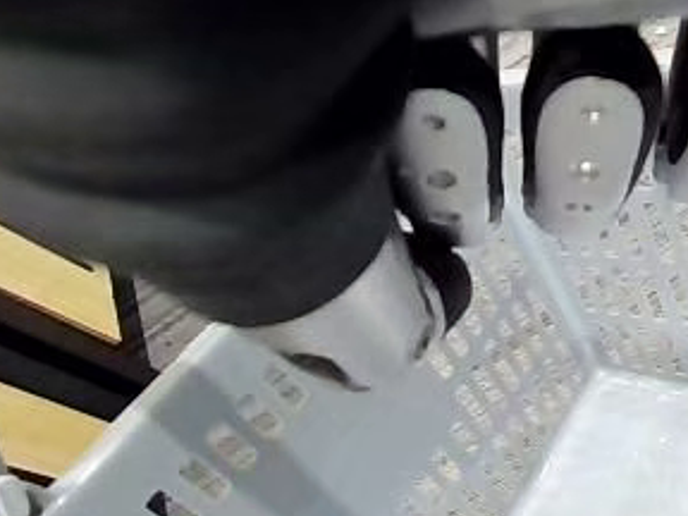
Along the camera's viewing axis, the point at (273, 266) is 82 mm out.
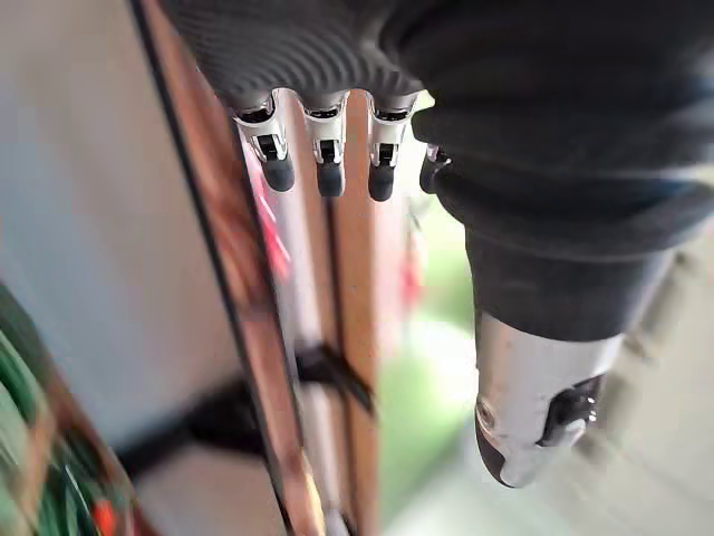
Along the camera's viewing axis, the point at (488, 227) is 68 mm out.
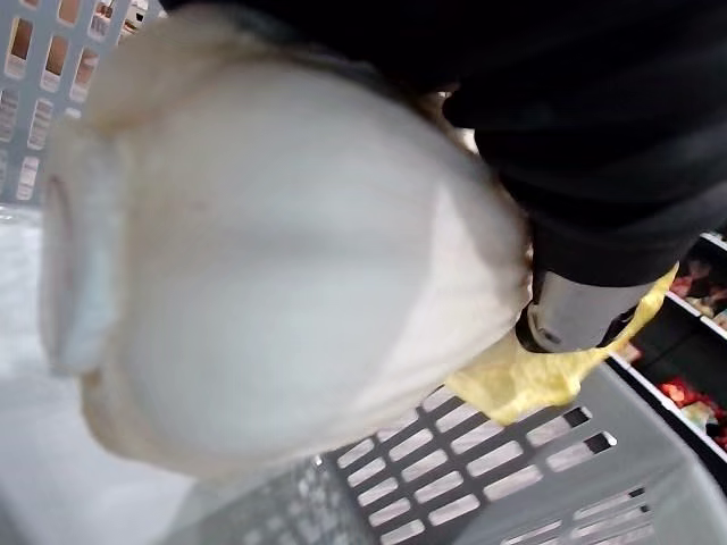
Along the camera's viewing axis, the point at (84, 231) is 65 mm out.
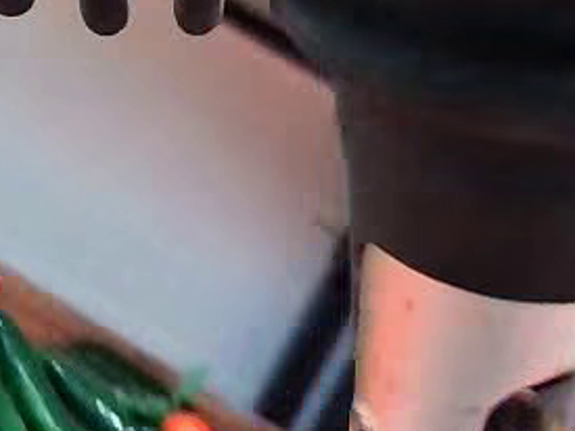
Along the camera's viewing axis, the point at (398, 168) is 76 mm out.
